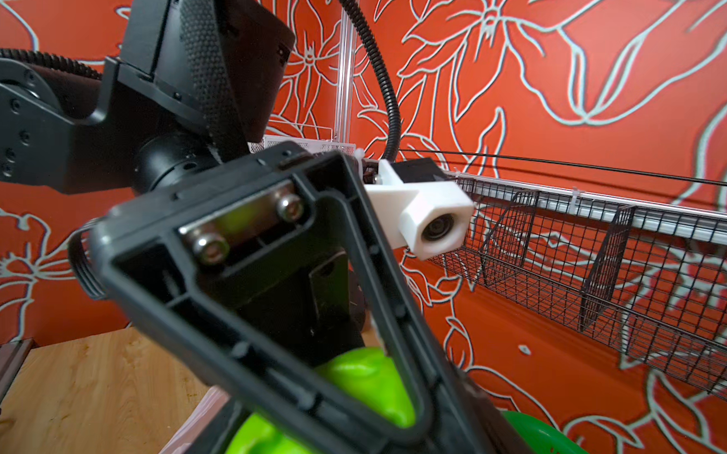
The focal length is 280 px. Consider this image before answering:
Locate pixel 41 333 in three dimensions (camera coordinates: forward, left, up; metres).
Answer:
(0.579, 0.691, -0.214)

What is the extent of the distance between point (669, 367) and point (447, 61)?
56.5 centimetres

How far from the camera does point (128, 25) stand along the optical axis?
0.132 metres

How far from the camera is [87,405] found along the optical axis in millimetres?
453

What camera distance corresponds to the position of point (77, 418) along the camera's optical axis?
1.410 feet

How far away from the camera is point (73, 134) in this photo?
0.125 m

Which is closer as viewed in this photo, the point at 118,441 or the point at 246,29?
the point at 246,29

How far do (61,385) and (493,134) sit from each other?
0.875m

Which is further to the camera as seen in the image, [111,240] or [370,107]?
[370,107]

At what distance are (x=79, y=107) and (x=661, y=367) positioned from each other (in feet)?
1.980

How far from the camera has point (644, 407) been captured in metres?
0.380

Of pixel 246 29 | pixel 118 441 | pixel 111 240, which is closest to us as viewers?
pixel 111 240

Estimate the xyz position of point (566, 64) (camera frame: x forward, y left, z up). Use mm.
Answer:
(412, -296, 223)

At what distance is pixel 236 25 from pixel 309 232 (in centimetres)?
10.5

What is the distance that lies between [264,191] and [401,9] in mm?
763

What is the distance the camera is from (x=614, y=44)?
36.8cm

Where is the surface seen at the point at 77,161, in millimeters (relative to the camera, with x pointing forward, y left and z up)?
(130, 137, 29)

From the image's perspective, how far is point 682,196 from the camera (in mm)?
333

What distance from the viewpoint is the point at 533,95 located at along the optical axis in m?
0.450

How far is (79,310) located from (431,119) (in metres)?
0.879

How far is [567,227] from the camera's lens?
428 millimetres

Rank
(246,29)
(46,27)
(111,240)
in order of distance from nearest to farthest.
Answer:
(111,240) < (246,29) < (46,27)

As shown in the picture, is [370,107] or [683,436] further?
[370,107]
